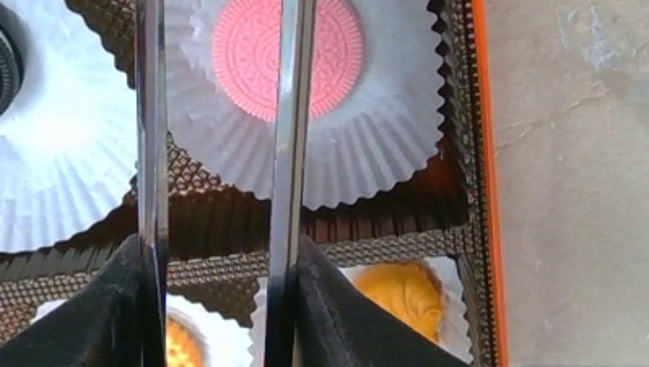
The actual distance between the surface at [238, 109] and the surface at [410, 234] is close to 2.5 inches.
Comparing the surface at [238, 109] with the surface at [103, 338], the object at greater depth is the surface at [238, 109].
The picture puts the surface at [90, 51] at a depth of 7.8 inches.
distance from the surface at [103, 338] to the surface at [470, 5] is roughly 4.5 inches
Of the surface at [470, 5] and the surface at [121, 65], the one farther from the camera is the surface at [121, 65].
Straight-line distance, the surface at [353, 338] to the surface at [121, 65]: 5.3 inches.
